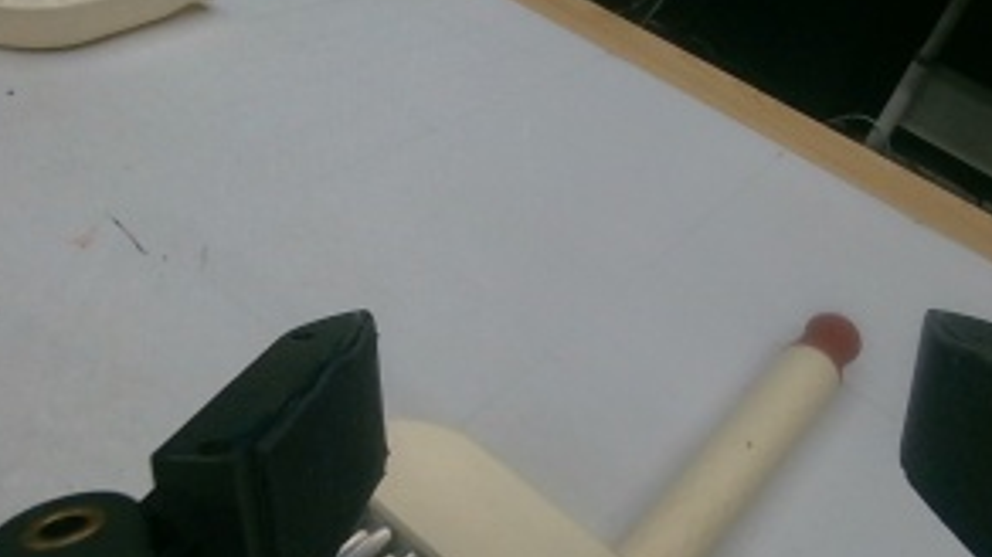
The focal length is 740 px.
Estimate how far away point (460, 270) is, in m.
0.274
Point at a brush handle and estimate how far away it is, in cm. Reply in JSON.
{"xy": [664, 548], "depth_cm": 19.9}
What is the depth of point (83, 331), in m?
0.215
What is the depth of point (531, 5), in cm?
50.0
